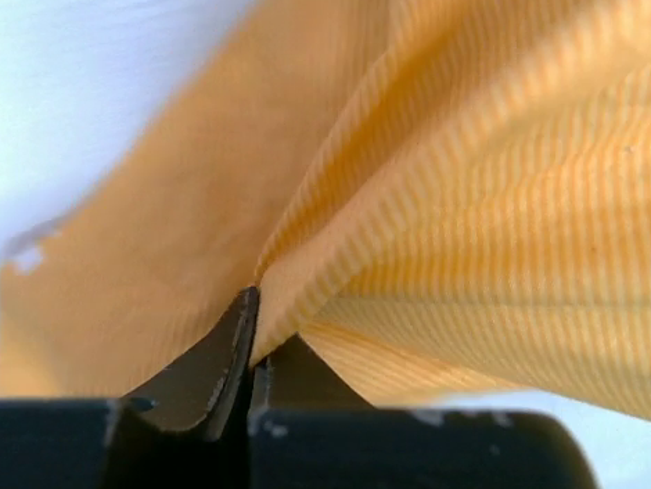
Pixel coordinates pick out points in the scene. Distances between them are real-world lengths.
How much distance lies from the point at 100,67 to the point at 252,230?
66mm

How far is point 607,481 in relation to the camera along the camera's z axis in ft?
0.877

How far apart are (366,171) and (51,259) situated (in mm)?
111

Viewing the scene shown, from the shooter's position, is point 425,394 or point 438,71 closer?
point 438,71

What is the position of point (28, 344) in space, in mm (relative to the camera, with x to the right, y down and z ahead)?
(-109, 37, 192)

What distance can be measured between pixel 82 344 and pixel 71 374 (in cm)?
1.4

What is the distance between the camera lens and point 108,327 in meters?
0.186

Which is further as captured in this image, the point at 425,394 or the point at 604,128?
the point at 425,394

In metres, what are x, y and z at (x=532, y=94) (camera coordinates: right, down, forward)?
(0.048, -0.035, 0.131)

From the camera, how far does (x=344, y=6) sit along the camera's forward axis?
14.8 cm

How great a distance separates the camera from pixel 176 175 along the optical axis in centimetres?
16.9

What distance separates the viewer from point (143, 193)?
171 millimetres

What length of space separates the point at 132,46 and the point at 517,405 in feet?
0.650

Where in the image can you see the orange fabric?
(423, 148)

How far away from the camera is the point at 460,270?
0.161 metres

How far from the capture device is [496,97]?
0.430 ft

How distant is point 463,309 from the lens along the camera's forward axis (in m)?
0.164
